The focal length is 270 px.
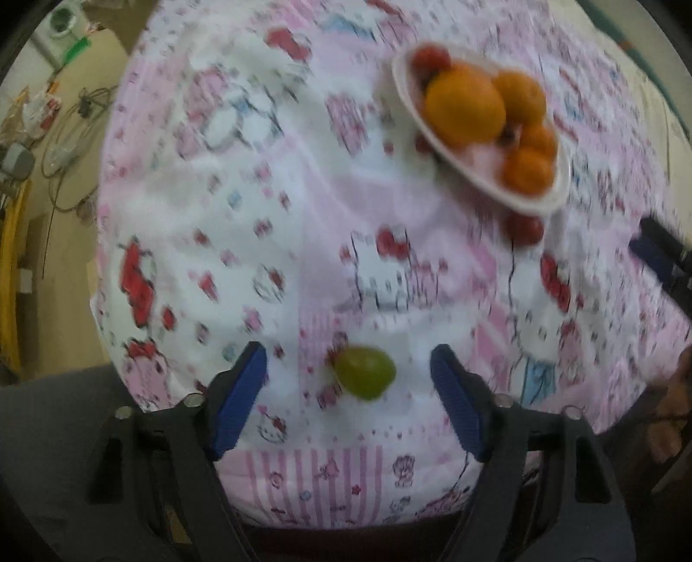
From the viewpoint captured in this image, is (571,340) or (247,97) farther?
(571,340)

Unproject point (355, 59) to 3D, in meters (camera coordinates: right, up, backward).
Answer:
(0.006, 0.180, -0.166)

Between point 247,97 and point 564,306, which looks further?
point 564,306

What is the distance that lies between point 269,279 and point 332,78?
0.154 metres

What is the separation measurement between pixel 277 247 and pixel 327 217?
0.034 metres

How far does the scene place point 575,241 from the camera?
0.187 m

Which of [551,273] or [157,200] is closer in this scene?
[157,200]

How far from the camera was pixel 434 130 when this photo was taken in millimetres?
166

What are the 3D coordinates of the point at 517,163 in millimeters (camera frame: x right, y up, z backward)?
(136, 91, -168)

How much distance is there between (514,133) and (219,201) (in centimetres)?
25.0

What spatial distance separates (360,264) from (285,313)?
5.0 cm

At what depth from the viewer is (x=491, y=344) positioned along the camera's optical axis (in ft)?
0.539

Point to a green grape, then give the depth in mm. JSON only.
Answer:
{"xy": [366, 373], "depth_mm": 127}

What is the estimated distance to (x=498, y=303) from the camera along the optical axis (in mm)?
173

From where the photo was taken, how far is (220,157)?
0.133 metres

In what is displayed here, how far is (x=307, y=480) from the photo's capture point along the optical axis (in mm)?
126

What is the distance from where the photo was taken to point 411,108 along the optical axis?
0.501ft

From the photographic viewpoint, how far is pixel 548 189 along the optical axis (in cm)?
16.8
